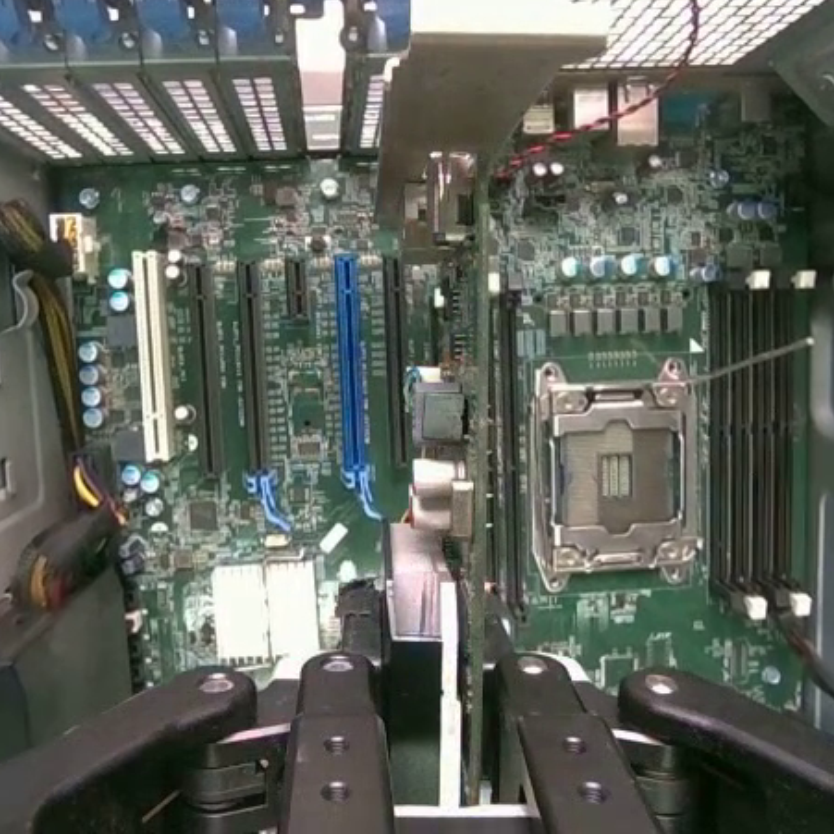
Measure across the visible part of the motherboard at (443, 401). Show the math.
Physical size ≈ 31.5 cm
Opposite edges: (82, 401), (803, 401)
Size in pixels = 803 - 82 = 721 px
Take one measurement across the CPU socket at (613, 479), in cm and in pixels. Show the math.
Physical size ≈ 8.3 cm
Opposite edges: (610, 383), (616, 570)
Size in pixels = √((616 - 610)² + (570 - 383)²) = 187 px
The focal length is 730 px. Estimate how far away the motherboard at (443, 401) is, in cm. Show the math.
Depth = focal length × physical size / size in pixels = 730 × 31.5 / 721 = 31.9 cm
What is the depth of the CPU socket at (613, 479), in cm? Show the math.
Depth = focal length × physical size / size in pixels = 730 × 8.3 / 187 = 32.4 cm
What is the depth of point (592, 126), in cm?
26.4
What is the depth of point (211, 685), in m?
0.101
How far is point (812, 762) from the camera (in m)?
0.082
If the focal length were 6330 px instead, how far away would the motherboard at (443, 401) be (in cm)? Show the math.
Depth = focal length × physical size / size in pixels = 6330 × 31.5 / 721 = 276.6 cm
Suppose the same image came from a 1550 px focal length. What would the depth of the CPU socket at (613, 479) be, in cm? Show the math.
Depth = focal length × physical size / size in pixels = 1550 × 8.3 / 187 = 68.8 cm
